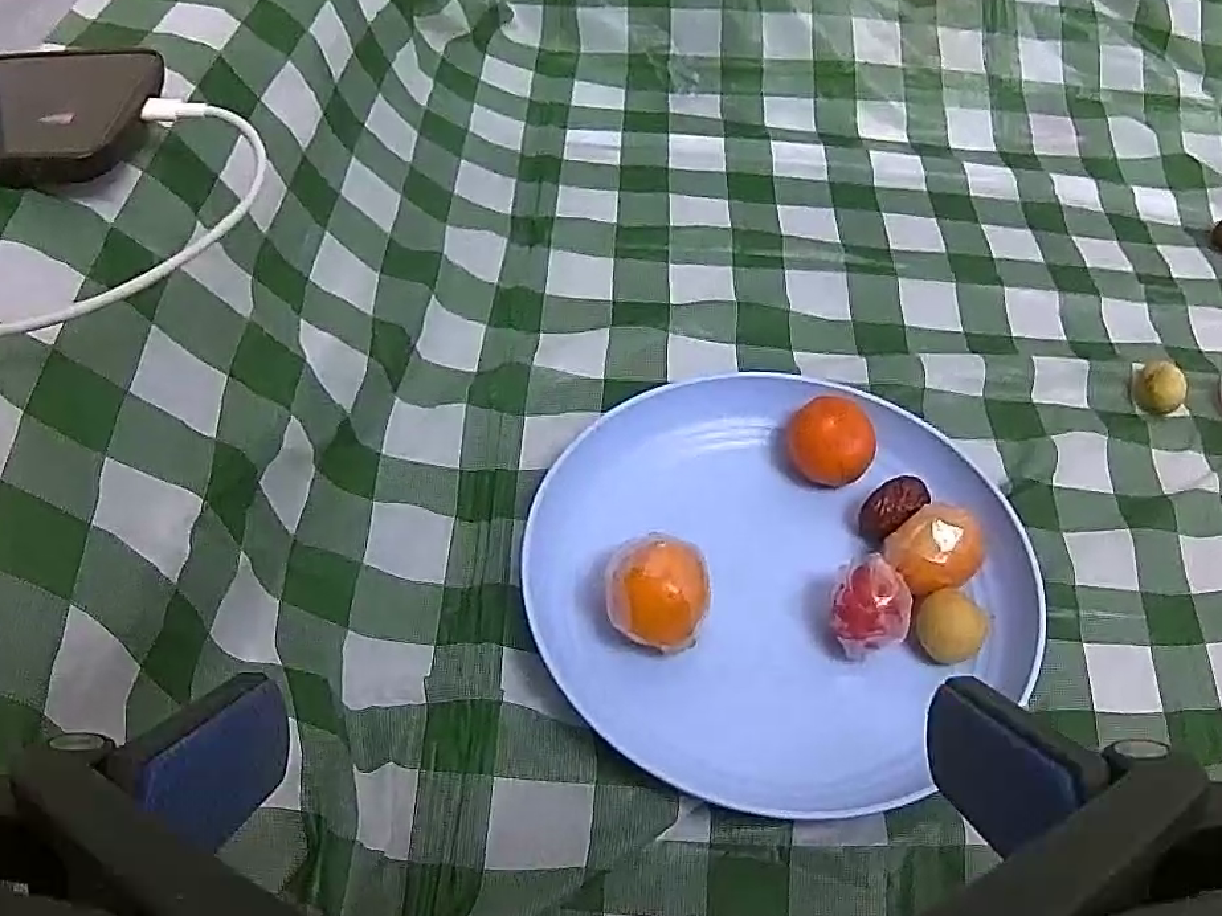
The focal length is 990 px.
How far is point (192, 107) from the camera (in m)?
0.305
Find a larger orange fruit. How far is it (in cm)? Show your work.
Position in the image: (654, 580)
Edge pixels: (639, 642), (673, 538)
Size in pixels = √((673 - 639)² + (642 - 538)²) = 109 px
Actual size ≈ 3.8 cm
Distance = focal length · actual size / size in pixels = 990 · 3.8 / 109 = 34.5 cm
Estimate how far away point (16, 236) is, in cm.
26.9
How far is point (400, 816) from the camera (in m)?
0.294
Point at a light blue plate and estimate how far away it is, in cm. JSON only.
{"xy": [764, 723], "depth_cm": 33.4}
